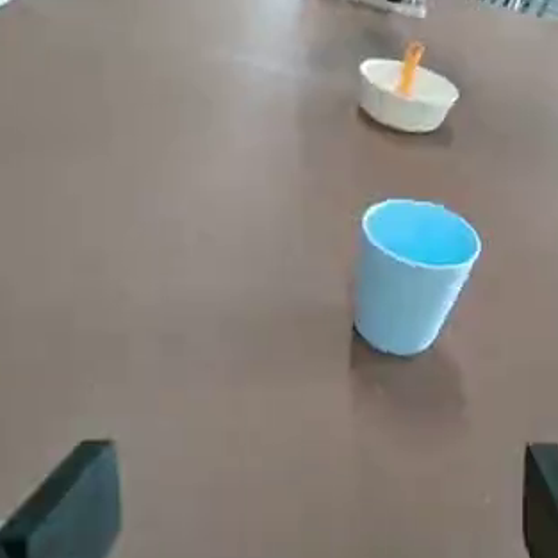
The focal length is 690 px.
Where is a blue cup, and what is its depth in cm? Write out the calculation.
Location: (412, 302)
Edge pixels: (410, 353), (424, 202)
Apparent size = sqrt((424 - 410)**2 + (353 - 202)**2) = 152 px
Physical size ~ 10.2 cm
Distance = focal length * physical size / apparent size = 690 * 10.2 / 152 = 46.3 cm
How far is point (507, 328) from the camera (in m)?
0.527
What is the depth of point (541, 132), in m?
0.910
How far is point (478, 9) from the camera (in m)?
1.433
